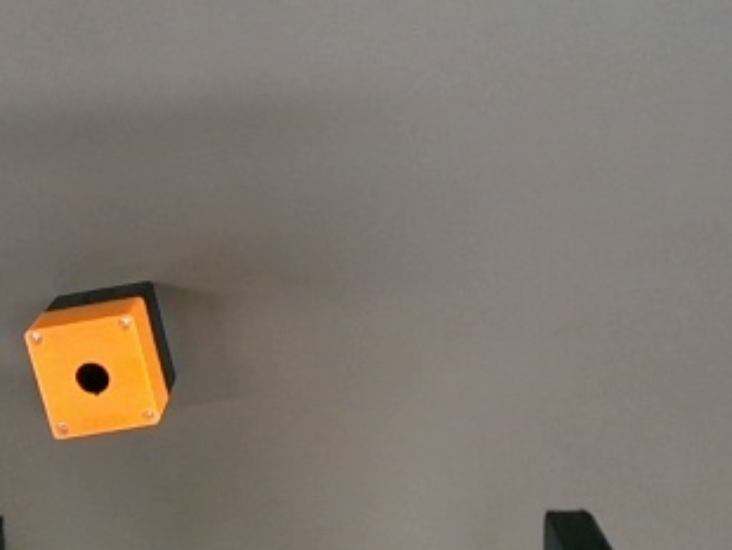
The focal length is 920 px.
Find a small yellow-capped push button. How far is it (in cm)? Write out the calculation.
Location: (102, 364)
Edge pixels: (36, 373), (166, 350)
Span in pixels = √((166 − 36)² + (373 − 350)²) = 132 px
Real span ≈ 8.4 cm
Distance from the camera = focal length × real span ÷ span in pixels = 920 × 8.4 ÷ 132 = 58.5 cm
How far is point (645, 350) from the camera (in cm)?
64.2
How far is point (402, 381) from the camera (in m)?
0.651
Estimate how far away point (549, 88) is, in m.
0.596
